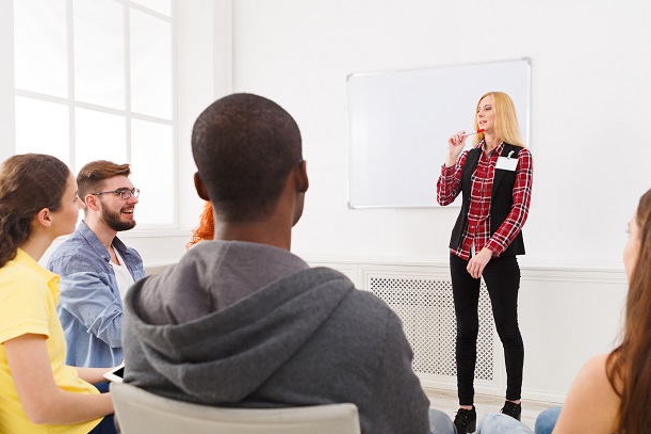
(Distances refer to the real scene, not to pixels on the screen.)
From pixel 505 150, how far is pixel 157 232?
7.69 feet

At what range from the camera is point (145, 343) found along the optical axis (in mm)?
857

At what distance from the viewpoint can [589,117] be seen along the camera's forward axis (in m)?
3.24

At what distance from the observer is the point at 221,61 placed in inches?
170

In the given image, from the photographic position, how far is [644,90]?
10.2ft

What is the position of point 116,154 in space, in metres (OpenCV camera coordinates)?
(-1.41, -0.42, 4.00)

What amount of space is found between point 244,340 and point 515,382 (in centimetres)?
234

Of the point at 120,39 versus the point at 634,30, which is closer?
the point at 634,30

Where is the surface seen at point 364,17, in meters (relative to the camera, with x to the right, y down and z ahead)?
(0.27, -1.34, 3.89)

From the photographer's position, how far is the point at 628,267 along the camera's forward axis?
40.8 inches

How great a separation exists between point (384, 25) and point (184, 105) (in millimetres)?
1592

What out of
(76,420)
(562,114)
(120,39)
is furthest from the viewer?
(120,39)

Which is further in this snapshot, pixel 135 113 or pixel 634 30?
pixel 135 113

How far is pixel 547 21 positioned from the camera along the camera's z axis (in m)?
3.34

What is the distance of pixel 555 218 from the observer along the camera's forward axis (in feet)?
10.9

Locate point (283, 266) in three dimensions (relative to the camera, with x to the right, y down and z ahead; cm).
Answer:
(-6, 7, 87)

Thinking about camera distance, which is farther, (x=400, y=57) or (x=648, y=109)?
(x=400, y=57)

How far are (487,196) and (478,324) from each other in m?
0.76

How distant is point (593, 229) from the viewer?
3227mm

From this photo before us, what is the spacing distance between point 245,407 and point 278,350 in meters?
0.10

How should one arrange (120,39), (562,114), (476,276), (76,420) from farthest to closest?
(120,39) > (562,114) > (476,276) > (76,420)

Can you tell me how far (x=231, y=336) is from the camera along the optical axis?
767 mm

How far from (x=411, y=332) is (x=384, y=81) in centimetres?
165
